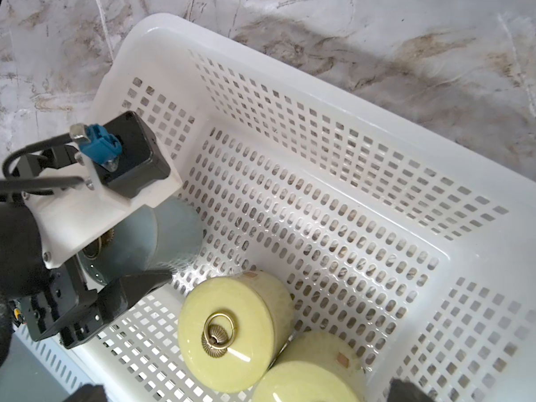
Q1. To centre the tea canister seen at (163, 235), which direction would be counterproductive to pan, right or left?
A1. Right.

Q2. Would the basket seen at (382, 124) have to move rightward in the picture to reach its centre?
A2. No.

